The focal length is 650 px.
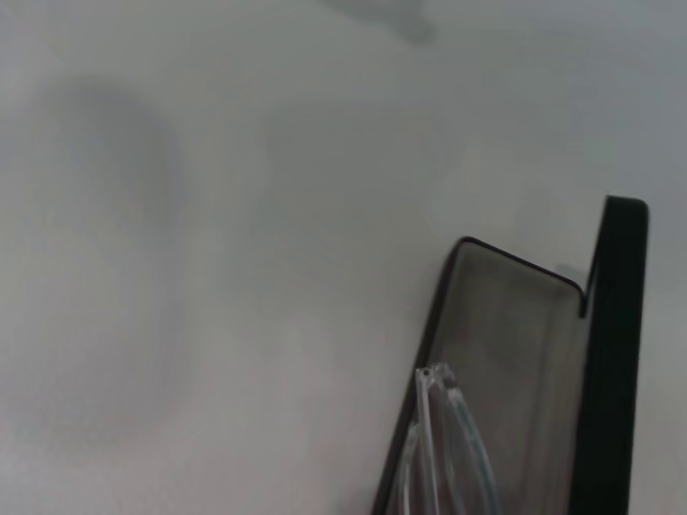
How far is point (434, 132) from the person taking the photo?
33.2cm

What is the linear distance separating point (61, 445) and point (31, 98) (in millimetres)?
150

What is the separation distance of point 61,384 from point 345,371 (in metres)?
0.101

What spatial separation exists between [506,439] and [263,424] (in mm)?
94

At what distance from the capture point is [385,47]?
355 millimetres

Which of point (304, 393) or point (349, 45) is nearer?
point (304, 393)

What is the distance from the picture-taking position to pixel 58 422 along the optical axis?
0.722 feet

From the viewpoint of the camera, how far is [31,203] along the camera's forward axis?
0.256 meters

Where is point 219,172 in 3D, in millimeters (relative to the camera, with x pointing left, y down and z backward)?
(58, -38, -285)

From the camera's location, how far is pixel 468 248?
0.298m

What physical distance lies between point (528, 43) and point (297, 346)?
9.66 inches

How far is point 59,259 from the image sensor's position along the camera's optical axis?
248 millimetres

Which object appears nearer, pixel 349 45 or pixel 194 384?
pixel 194 384

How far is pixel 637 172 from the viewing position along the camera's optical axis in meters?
0.357

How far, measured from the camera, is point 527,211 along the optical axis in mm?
321

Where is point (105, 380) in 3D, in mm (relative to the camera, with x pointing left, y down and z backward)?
(86, 43, -230)

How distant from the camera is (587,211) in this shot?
33.2cm

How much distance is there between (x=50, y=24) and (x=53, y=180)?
0.088 metres

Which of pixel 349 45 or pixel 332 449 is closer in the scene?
pixel 332 449

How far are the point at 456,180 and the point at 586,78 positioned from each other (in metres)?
0.129

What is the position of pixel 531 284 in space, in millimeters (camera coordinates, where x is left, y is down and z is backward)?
(-82, 12, -294)
